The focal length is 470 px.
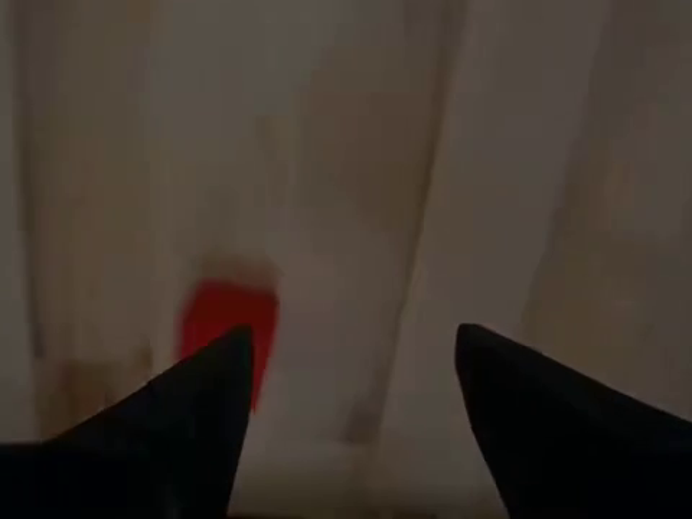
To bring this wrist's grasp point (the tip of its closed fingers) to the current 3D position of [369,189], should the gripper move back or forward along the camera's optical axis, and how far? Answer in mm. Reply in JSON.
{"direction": "forward", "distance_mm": 52}

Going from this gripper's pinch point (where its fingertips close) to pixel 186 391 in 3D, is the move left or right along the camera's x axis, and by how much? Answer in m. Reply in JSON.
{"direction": "left", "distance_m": 0.026}

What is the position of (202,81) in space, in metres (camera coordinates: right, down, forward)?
(-0.046, -0.056, 0.145)

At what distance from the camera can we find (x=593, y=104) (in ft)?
0.526

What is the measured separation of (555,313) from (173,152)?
0.498 ft

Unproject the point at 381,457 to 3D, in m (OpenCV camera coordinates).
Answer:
(0.015, 0.084, 0.198)

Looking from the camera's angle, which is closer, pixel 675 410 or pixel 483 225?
pixel 483 225

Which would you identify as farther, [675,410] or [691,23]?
[675,410]

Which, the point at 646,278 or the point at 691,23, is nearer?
the point at 691,23

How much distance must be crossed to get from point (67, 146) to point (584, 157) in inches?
6.86

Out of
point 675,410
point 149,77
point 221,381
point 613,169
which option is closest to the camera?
point 221,381

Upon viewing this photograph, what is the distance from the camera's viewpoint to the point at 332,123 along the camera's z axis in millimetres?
154

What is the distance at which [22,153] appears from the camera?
0.146 meters

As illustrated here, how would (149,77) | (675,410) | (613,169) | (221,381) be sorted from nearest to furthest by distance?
(221,381) → (149,77) → (613,169) → (675,410)

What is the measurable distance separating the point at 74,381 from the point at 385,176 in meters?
0.141

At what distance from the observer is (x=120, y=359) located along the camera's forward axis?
0.565 ft

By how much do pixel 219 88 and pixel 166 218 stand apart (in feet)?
0.154

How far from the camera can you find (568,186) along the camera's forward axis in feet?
0.552

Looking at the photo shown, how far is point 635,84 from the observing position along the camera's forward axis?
0.160 metres

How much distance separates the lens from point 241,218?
0.160m

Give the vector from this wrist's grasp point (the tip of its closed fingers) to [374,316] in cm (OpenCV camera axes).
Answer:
(0.8, 0.1, 6.7)

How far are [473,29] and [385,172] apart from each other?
0.051 m

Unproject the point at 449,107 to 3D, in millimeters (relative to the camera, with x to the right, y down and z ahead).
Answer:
(33, -50, 156)

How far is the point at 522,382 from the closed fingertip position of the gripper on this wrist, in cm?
4.1

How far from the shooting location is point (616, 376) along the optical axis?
0.643ft

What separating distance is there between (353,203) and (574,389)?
103 millimetres

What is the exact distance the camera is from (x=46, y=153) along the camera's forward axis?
0.147 metres
